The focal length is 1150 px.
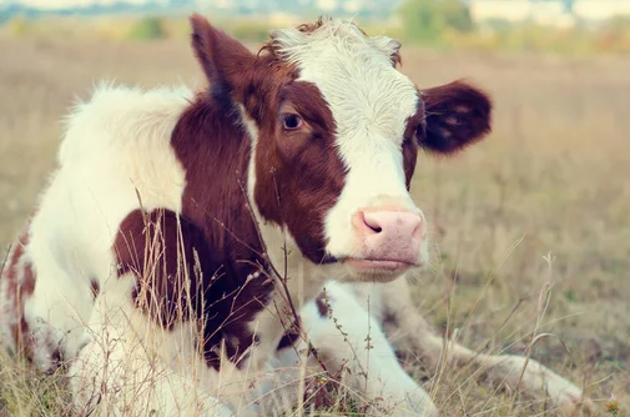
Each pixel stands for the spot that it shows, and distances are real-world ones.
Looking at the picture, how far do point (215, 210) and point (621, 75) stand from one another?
78.6 ft

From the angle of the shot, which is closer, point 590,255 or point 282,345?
point 282,345

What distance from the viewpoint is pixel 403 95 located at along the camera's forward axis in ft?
14.7

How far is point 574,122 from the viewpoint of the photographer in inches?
666

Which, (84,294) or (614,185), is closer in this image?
(84,294)

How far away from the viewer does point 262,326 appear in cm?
475

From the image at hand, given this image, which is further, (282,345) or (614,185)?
(614,185)

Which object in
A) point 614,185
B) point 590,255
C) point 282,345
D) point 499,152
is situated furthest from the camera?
point 499,152

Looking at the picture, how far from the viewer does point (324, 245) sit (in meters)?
4.26

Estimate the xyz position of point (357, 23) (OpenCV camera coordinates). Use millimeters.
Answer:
(188, -823, 5102)

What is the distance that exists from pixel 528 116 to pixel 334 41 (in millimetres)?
13450

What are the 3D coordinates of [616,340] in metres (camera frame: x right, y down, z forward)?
(1.82, 0.79, 6.92)

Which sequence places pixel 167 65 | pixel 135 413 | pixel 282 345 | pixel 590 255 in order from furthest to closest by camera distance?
1. pixel 167 65
2. pixel 590 255
3. pixel 282 345
4. pixel 135 413

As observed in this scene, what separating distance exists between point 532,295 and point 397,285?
1.38 meters

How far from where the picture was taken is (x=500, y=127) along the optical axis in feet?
54.6

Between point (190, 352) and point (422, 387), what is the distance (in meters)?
1.43

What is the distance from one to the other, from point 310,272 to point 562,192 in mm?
7565

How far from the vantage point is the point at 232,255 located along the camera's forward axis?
4701 millimetres

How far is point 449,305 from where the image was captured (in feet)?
16.6

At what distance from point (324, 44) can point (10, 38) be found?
36.0 metres

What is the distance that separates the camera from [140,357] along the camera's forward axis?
4.37 m

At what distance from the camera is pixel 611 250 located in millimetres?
9391

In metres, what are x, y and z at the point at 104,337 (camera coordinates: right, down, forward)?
(-0.84, 0.51, 4.56)
